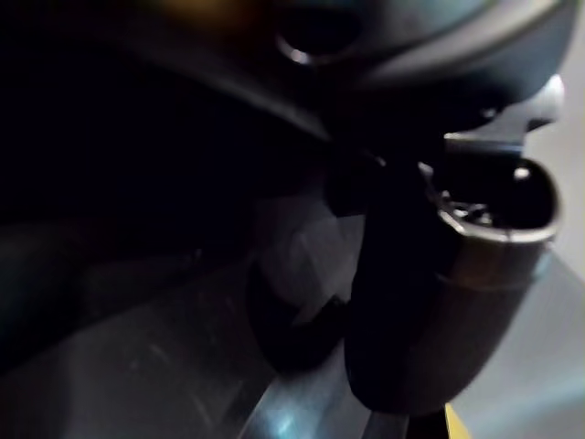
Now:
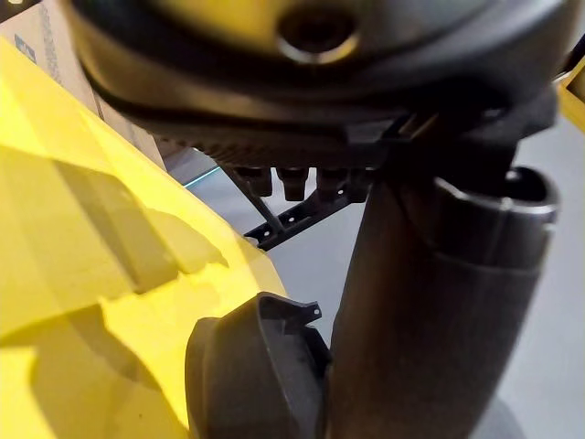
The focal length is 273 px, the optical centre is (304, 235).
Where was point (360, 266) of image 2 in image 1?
on the gripper
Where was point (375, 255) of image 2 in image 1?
on the gripper
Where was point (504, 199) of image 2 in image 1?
on the gripper
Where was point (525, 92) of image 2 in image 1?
on the gripper
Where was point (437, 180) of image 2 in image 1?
on the gripper
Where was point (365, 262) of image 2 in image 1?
on the gripper
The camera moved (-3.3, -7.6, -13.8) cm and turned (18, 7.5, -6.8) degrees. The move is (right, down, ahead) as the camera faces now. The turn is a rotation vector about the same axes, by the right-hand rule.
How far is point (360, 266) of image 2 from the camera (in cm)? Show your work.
Same point in image 1: it moves with the camera, so can't triangulate
Depth by eye ≈ 7.2 cm
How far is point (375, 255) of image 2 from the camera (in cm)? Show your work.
Same point in image 1: it moves with the camera, so can't triangulate
Depth by eye ≈ 6.6 cm
